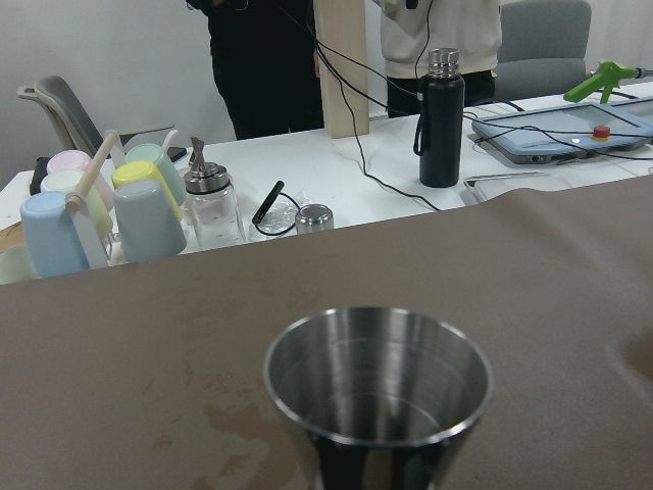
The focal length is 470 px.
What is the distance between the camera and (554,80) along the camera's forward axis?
2.110 meters

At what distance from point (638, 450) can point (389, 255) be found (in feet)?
0.870

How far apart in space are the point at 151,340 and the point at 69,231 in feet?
0.676

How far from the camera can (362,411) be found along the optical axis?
0.213m

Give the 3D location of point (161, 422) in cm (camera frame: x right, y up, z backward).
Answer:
(-11.6, -12.3, -33.4)

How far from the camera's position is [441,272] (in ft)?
1.505

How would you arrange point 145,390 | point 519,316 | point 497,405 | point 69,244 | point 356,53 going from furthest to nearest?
point 356,53 → point 69,244 → point 519,316 → point 145,390 → point 497,405

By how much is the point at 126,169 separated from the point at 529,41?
6.824ft

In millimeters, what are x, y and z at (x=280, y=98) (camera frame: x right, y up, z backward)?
(-143, 454, -1444)

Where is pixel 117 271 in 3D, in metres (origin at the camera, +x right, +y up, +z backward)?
(-0.222, -0.025, -0.504)

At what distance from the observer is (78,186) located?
52.3 centimetres

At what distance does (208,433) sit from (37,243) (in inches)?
13.51

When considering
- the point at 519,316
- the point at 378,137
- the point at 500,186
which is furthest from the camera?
the point at 378,137

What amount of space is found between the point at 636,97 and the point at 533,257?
0.945 meters

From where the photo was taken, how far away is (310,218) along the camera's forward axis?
0.680 m

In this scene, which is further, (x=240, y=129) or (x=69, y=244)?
(x=240, y=129)

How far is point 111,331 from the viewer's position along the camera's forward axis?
0.421 m

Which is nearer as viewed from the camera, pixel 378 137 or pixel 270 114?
pixel 378 137

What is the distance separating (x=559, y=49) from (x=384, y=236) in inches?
82.14

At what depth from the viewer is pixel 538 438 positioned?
0.299m

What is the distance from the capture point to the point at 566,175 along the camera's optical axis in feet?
2.808

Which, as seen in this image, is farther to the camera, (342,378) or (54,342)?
(54,342)

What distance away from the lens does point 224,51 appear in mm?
1427
